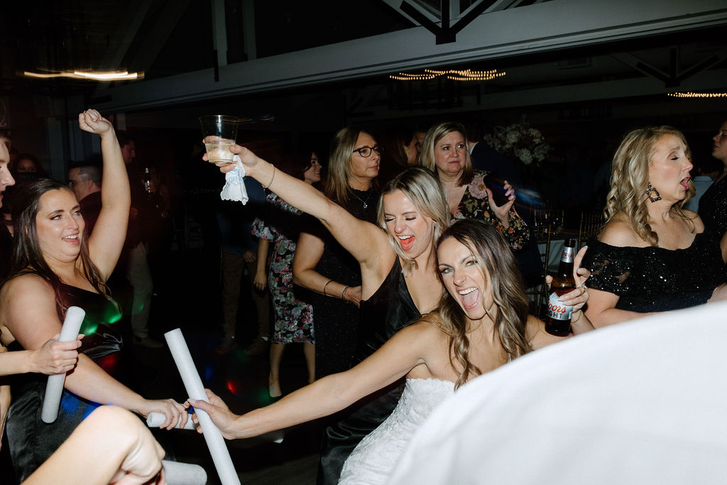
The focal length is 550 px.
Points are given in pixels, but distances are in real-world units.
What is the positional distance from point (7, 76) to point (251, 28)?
435 cm

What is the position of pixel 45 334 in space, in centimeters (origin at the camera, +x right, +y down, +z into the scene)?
(-98, 29, 169)

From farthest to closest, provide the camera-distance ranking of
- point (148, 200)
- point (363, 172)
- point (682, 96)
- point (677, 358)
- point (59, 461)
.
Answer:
point (682, 96)
point (148, 200)
point (363, 172)
point (59, 461)
point (677, 358)

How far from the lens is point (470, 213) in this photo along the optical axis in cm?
315

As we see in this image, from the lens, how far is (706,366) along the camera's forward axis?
16.6 inches

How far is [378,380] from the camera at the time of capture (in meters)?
1.63

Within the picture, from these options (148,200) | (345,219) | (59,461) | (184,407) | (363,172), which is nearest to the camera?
(59,461)

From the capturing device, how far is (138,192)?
4914 millimetres

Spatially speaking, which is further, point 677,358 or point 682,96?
point 682,96

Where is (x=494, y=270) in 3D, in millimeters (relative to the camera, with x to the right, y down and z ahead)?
(421, 89, 1754)

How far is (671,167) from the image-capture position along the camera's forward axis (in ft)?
7.58

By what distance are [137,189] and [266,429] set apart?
396 centimetres

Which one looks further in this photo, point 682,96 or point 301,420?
point 682,96

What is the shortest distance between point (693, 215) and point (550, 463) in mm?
2575

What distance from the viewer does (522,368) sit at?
0.42 meters

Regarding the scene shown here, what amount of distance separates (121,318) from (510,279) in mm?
1463

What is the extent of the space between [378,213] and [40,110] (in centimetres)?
874

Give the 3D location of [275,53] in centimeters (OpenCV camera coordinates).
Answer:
(-156, -337, 973)

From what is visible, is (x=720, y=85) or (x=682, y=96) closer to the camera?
(x=720, y=85)

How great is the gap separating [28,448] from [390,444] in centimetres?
116

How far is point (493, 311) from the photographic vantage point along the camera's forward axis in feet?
5.97

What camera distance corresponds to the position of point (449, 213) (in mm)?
2232

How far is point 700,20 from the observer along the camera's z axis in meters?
3.20
